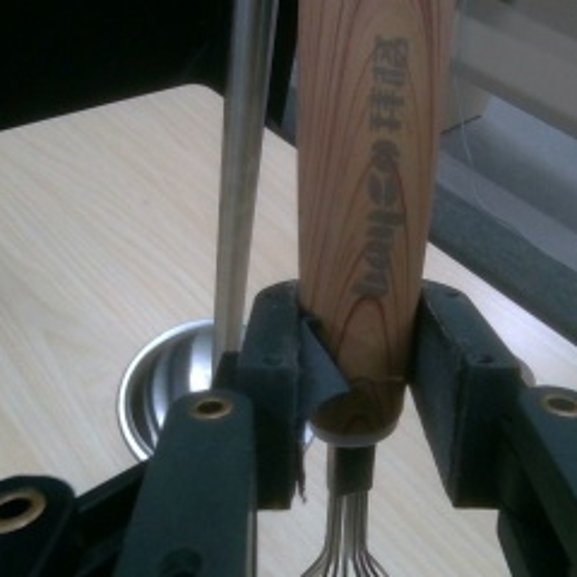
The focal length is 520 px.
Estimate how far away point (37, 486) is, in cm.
6.1
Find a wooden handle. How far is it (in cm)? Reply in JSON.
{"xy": [376, 42], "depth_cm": 7.9}
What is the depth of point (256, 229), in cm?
52.5
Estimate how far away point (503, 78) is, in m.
1.624
